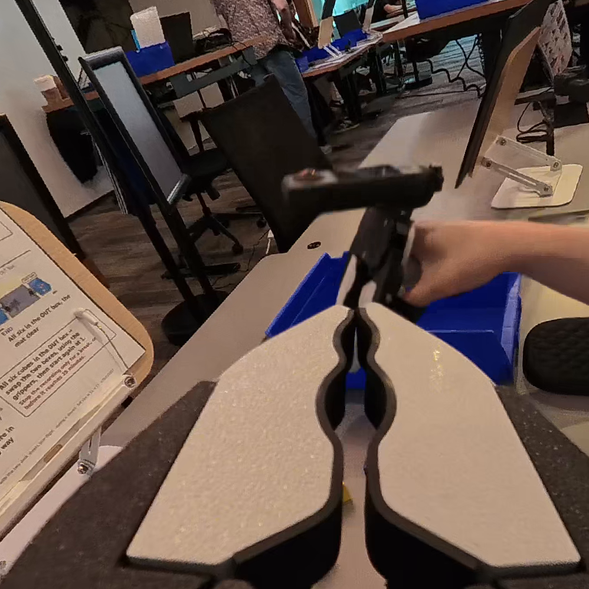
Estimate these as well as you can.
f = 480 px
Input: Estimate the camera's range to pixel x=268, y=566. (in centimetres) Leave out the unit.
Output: 6.4
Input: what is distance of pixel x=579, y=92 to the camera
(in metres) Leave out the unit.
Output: 1.433
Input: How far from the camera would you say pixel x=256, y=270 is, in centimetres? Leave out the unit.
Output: 105.1
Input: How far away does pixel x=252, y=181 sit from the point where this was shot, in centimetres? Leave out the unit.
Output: 142.2
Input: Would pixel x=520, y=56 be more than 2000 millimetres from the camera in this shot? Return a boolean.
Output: false
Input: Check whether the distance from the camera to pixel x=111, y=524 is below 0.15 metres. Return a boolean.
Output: true
